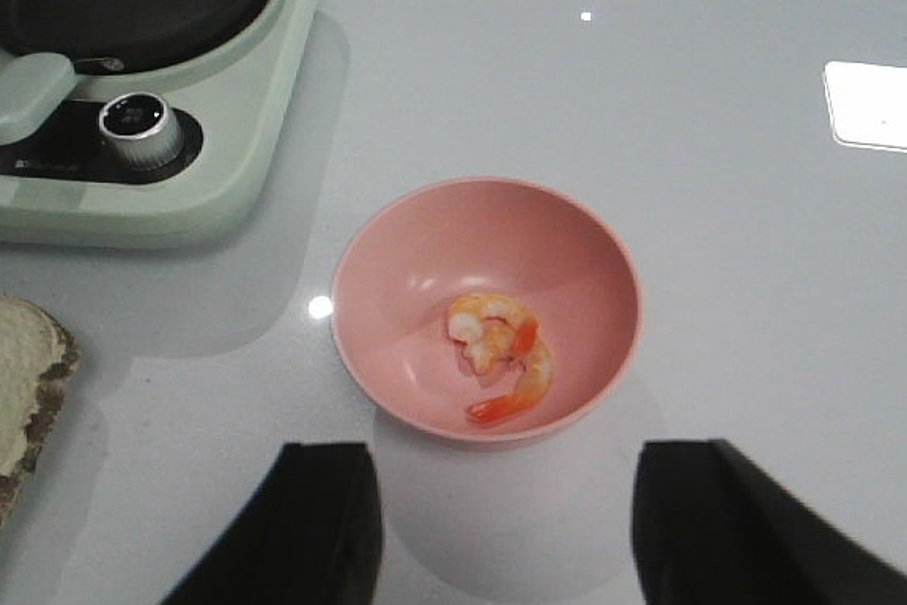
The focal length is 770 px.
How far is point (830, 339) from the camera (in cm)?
39.5
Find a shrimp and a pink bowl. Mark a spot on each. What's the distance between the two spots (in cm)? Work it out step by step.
Shrimp: pixel (536, 378), depth ≈ 35.6 cm
Pink bowl: pixel (452, 238), depth ≈ 37.9 cm
Gap in the image plane ≈ 7.7 cm
Depth gap = 37.9 - 35.6 = 2.3 cm
Distance = √(gap in the image plane² + depth gap²) = √(7.7² + 2.3²) = 8.0 cm
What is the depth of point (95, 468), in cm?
35.0
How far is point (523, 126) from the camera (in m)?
0.47
